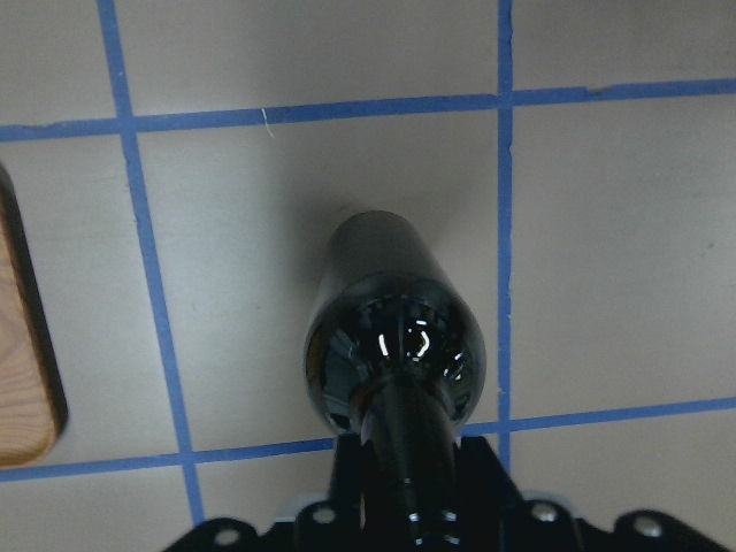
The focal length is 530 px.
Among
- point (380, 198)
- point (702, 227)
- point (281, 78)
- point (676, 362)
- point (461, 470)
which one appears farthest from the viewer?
point (676, 362)

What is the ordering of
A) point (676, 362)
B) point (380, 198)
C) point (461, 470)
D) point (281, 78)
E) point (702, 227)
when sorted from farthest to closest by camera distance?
point (676, 362) → point (702, 227) → point (380, 198) → point (281, 78) → point (461, 470)

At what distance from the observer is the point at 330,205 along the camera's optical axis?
1.142 ft

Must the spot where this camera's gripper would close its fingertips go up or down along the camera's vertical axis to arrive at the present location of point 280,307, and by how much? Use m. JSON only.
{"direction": "up", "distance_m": 0.037}

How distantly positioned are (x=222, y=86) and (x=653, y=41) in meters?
0.270

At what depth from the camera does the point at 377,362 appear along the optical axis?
0.596ft

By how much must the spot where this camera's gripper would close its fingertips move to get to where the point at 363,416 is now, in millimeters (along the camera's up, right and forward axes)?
(14, -15, 8)

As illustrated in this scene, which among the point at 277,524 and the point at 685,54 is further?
the point at 685,54

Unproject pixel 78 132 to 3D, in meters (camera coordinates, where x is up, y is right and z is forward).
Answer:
(0.088, -0.177, 0.323)

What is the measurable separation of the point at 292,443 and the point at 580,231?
25.7cm

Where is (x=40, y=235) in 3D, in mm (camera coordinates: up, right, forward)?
(27, -210, 339)

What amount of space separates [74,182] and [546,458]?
39.1cm

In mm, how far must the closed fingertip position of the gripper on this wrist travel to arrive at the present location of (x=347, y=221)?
207

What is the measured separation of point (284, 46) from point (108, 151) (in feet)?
0.412

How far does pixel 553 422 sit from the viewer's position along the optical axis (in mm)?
410

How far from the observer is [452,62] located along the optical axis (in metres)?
0.328

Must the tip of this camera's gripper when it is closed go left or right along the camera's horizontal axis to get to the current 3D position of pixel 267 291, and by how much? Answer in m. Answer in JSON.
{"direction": "left", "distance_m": 0.083}

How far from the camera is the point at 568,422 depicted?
411 mm

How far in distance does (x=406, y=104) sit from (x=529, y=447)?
27.4 centimetres

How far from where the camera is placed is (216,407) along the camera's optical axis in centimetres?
38.4

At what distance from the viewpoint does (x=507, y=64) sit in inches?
13.05

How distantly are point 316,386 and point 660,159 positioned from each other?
294 millimetres

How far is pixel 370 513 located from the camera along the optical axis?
0.401ft

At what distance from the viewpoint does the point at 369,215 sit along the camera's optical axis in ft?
1.110

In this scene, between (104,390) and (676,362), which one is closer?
(104,390)

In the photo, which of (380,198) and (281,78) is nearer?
(281,78)

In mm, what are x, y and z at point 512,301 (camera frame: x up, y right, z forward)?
(-17, 100, 378)
